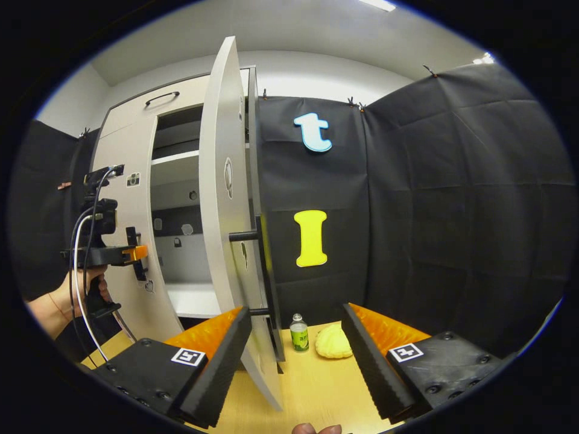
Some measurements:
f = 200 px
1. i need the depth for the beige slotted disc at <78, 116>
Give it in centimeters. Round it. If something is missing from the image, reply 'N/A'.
N/A
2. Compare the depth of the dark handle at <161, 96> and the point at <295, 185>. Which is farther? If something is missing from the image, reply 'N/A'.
point at <295, 185>
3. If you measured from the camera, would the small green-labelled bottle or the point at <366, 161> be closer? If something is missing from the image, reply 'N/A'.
small green-labelled bottle
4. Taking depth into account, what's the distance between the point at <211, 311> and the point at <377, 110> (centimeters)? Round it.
126
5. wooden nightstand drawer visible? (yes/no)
No.
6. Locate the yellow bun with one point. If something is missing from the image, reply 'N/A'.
<332, 340>
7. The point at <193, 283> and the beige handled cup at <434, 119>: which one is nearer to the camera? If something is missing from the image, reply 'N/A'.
N/A
